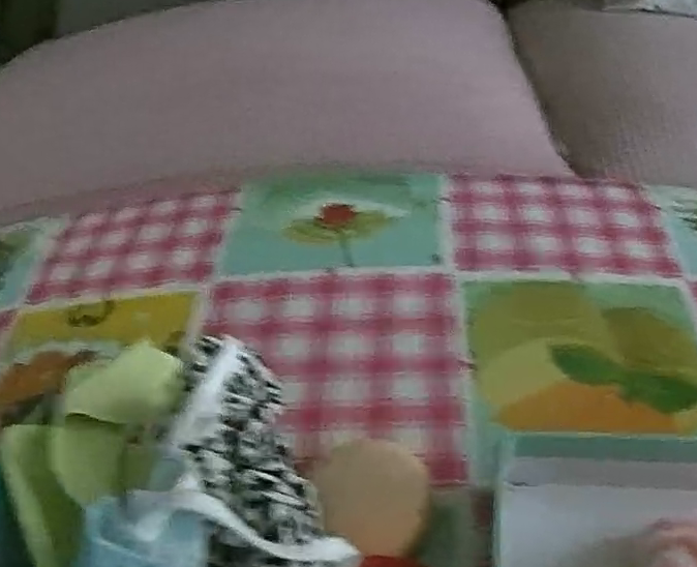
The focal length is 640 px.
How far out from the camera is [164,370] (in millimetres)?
250

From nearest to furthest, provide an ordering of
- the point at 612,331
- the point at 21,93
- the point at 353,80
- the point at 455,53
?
the point at 612,331
the point at 353,80
the point at 455,53
the point at 21,93

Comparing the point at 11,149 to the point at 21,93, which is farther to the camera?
the point at 21,93

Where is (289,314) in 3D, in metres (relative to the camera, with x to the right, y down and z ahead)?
(-0.028, 0.014, 0.301)

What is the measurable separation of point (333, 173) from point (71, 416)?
0.258m

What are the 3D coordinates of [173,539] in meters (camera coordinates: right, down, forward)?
(-0.044, 0.058, 0.140)

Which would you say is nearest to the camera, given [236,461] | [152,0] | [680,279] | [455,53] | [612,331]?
[236,461]

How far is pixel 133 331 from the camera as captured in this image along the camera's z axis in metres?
0.306

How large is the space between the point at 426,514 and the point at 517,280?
142 mm

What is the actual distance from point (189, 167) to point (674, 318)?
0.330m

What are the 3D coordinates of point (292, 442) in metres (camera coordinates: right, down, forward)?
(-0.023, 0.062, 0.245)

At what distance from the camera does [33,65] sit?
2.372 feet

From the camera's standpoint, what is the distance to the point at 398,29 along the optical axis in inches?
24.56

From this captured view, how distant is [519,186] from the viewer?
364 mm

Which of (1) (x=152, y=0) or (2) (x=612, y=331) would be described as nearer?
(2) (x=612, y=331)

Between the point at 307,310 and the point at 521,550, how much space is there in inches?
5.99

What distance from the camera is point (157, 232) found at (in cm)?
36.6

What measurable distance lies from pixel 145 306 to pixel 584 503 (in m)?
0.231

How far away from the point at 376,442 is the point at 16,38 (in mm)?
977

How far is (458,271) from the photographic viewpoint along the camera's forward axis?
312 mm

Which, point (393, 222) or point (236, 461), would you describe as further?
point (393, 222)

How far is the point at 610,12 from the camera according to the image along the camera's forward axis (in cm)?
68.2

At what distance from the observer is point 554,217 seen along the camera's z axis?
340 millimetres
